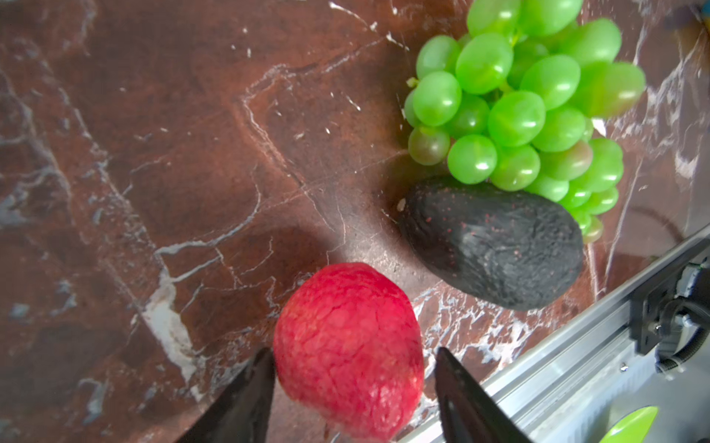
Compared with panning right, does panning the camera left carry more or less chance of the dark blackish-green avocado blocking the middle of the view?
Less.
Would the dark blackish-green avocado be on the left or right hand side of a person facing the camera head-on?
Left.
